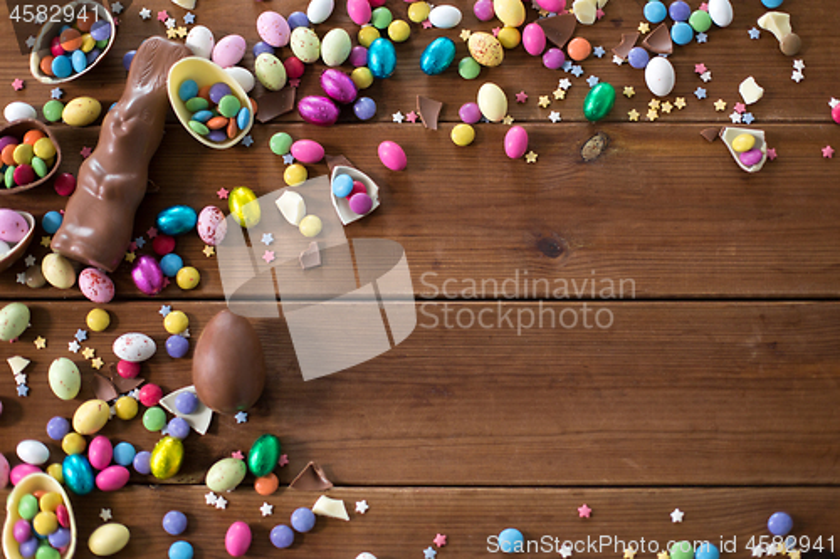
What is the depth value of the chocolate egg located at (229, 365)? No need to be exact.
0.50 m
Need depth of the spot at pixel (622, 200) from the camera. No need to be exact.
0.55 m
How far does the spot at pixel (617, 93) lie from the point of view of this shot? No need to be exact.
0.56 m
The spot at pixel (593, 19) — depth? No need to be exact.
0.56 m
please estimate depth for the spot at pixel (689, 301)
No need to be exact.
0.55 m
